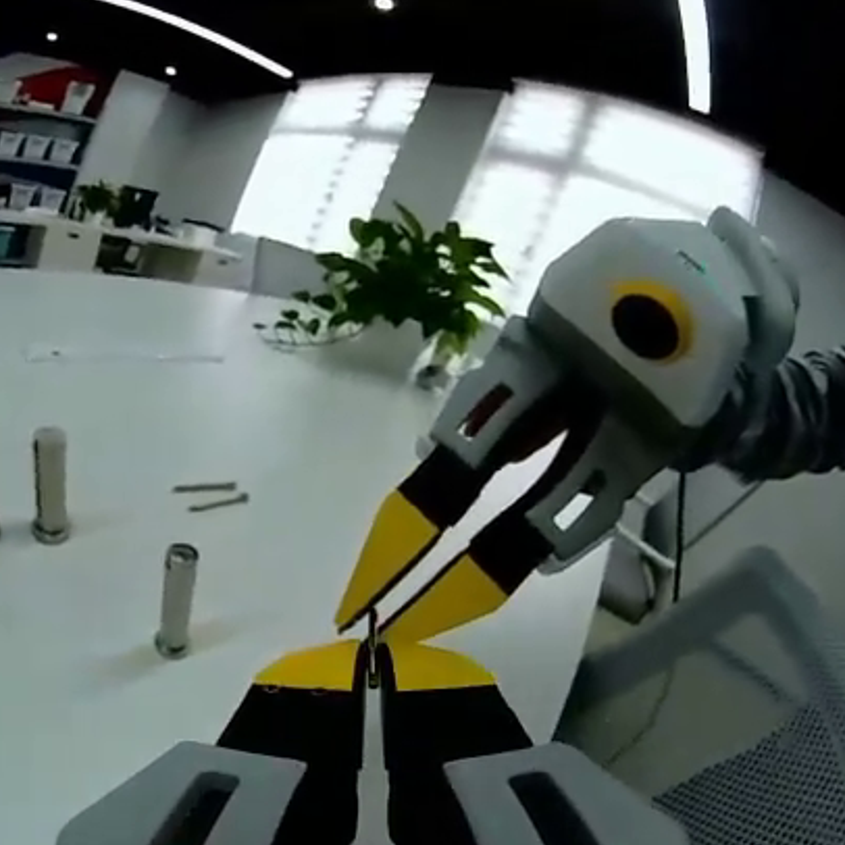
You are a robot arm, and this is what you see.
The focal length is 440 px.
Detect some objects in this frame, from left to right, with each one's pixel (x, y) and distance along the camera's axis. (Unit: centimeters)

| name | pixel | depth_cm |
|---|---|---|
| metal cylinder | [50, 525] | 20.4 |
| white plastic bin | [63, 150] | 301.3 |
| green potted plant | [94, 202] | 236.5 |
| metal cylinder | [171, 637] | 18.0 |
| green potted plant | [411, 284] | 84.7 |

